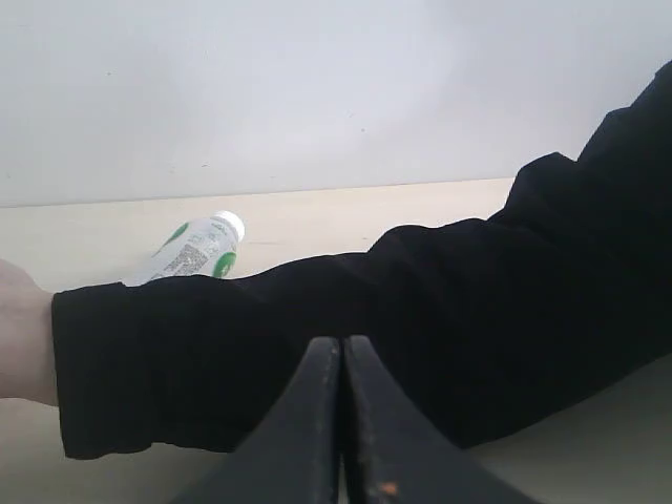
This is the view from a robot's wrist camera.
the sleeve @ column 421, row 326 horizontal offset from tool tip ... 1.8 in right
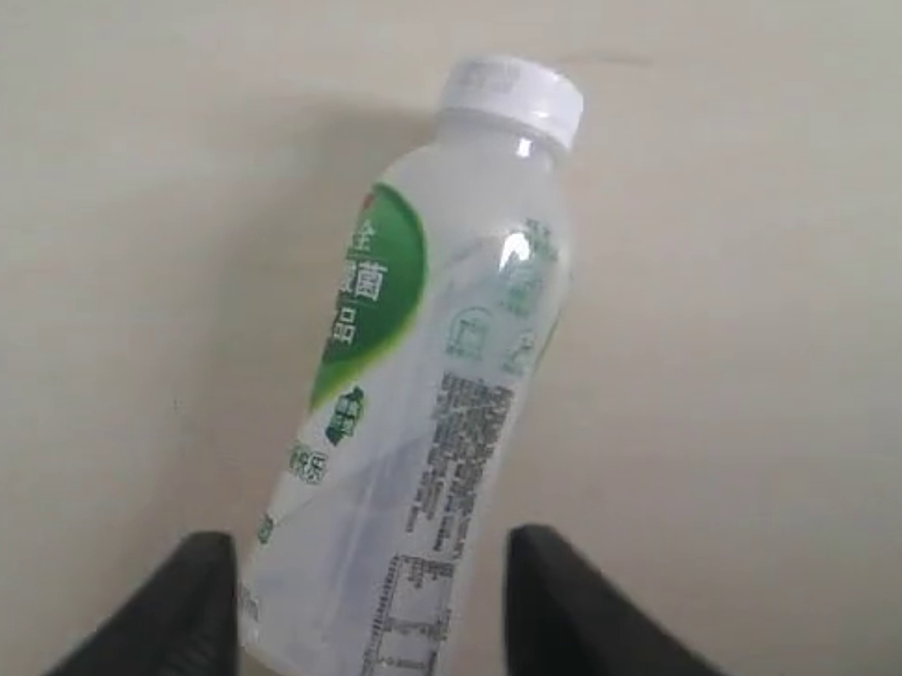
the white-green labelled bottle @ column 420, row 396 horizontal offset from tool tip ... 0.6 in right
